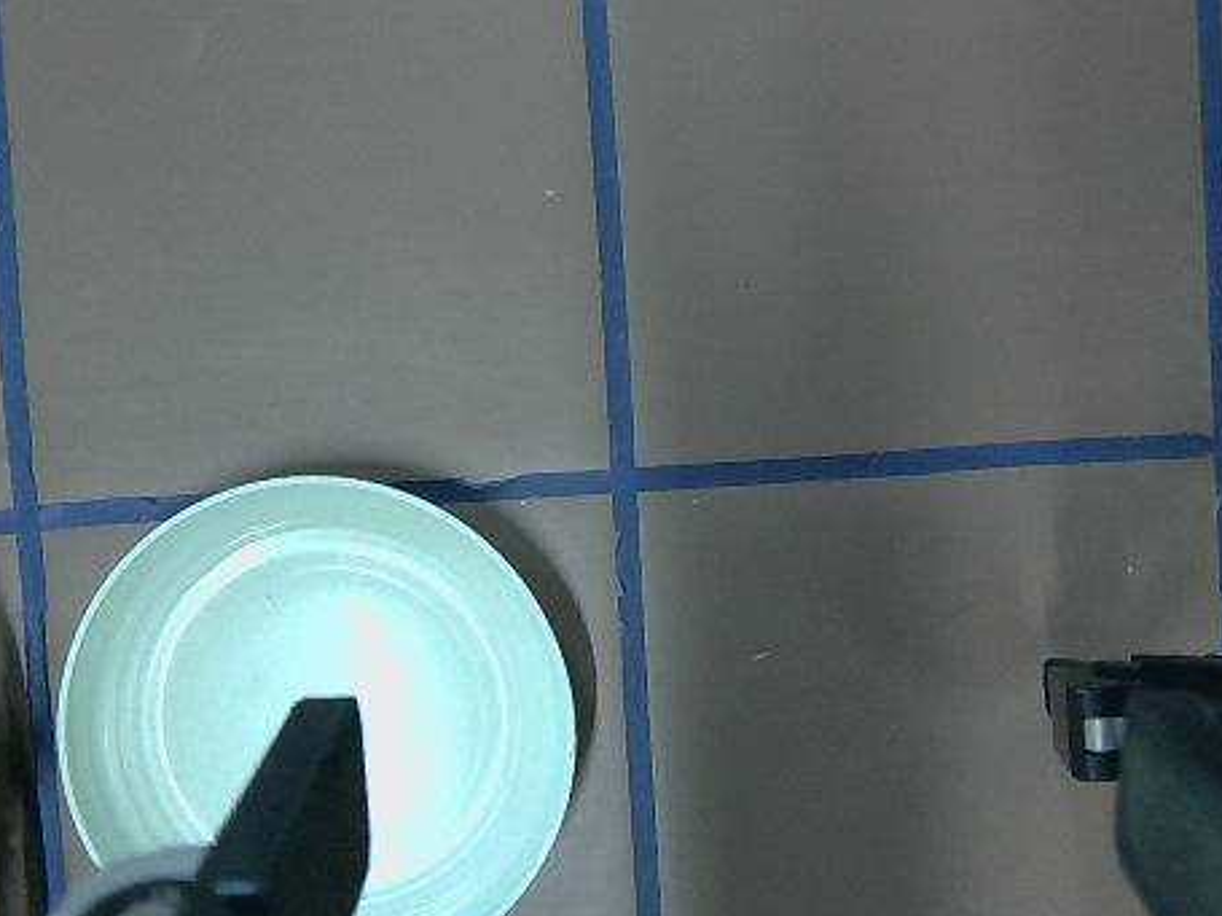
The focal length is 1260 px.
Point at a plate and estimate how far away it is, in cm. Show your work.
Position in the image: (280, 592)
Edges: (98, 595), (554, 836)
Apparent size = √((554 - 98)² + (836 - 595)²) = 516 px
True size ≈ 19.7 cm
Distance = focal length · true size / apparent size = 1260 · 19.7 / 516 = 48.1 cm
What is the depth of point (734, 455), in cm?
49.9
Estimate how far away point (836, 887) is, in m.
0.504
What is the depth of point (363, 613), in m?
0.496
